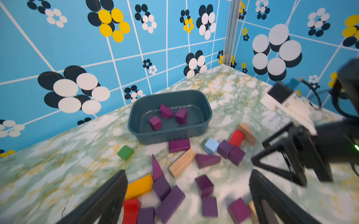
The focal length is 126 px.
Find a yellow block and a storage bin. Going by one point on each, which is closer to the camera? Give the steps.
Yellow block: pixel (138, 186), depth ≈ 28.5 cm
Storage bin: pixel (165, 136), depth ≈ 35.0 cm
Depths: 28.5 < 35.0
Closer to the camera: yellow block
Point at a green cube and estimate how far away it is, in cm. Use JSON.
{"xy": [125, 152], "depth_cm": 34.4}
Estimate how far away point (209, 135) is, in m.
0.395
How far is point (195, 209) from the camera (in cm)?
26.2
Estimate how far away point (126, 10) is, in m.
0.391
